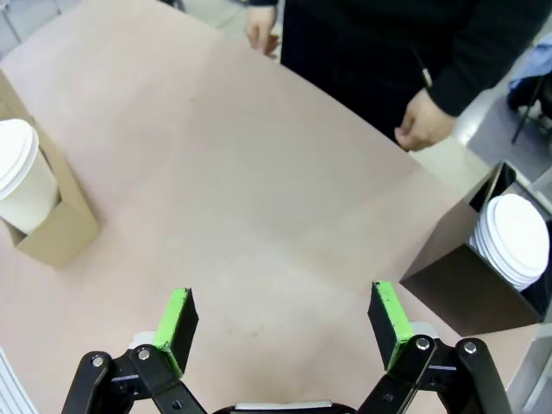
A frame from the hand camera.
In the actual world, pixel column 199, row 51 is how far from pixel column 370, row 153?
334 mm.
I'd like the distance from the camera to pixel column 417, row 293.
314 mm.
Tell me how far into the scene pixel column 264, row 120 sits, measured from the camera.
415 mm.
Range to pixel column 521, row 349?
292 mm.
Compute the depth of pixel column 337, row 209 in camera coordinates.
365 mm.
